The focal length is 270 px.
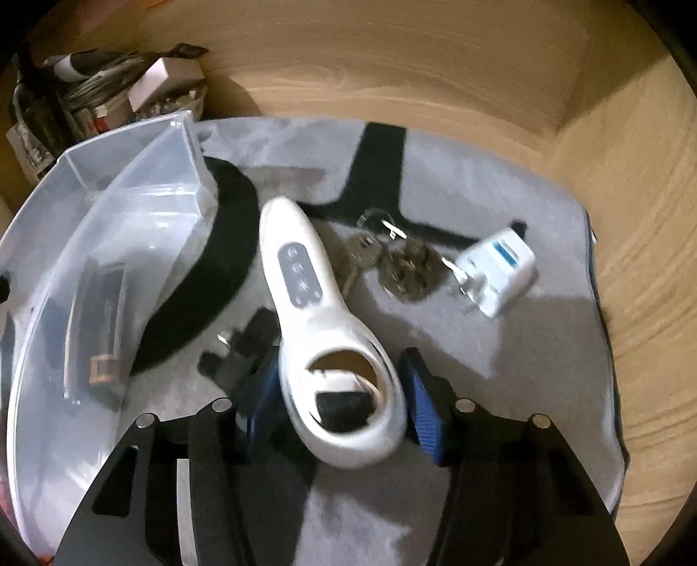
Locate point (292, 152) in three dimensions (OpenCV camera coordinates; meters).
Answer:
(-0.042, -0.118, 0.207)

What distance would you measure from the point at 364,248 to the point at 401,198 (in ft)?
0.19

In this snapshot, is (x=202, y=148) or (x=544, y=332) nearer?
(x=544, y=332)

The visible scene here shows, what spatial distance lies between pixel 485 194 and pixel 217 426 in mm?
229

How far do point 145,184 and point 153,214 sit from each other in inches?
1.06

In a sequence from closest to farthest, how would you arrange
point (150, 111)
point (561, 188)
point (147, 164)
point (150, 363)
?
point (150, 363) < point (147, 164) < point (561, 188) < point (150, 111)

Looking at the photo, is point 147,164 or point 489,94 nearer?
point 147,164

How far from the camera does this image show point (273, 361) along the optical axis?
0.328 ft

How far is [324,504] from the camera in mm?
87

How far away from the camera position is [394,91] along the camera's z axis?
0.757 feet

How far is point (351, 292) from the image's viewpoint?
0.473 feet

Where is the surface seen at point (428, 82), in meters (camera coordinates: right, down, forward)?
(0.092, -0.220, 0.211)

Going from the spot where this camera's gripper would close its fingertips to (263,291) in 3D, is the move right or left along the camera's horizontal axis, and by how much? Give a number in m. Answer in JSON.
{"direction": "left", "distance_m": 0.044}

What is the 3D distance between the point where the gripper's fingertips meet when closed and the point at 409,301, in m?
0.05

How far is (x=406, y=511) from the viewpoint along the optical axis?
8.5 centimetres

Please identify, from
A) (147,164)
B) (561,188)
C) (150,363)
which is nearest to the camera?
(150,363)

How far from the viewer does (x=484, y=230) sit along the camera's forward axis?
0.571ft

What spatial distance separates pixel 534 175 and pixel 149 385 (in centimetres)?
33.1

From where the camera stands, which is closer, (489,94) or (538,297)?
(538,297)

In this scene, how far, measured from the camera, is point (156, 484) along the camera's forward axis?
0.04m

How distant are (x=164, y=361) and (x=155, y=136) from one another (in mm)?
140

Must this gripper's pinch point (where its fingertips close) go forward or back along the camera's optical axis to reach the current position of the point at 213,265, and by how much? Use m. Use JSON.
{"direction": "forward", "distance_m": 0.020}

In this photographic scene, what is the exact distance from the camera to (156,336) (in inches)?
4.87

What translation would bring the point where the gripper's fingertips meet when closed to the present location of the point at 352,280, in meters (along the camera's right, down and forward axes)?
(0.005, -0.042, 0.019)

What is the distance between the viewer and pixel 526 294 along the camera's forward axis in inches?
5.73

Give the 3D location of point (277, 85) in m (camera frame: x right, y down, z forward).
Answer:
(-0.076, -0.242, 0.243)

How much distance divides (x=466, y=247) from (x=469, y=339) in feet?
0.21
